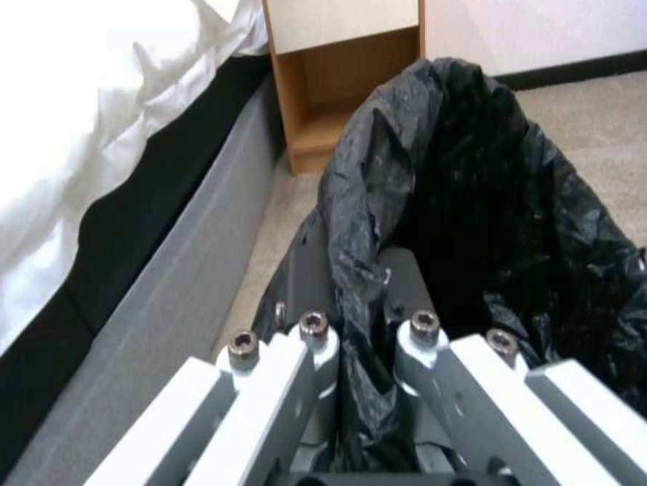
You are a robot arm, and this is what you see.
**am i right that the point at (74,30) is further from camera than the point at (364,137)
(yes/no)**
yes

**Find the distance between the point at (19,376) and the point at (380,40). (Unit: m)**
1.123 m

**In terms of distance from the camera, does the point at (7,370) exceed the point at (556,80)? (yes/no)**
no

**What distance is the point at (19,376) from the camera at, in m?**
0.358 m

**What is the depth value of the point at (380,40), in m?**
1.157 m

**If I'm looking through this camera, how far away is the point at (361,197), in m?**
0.125 m

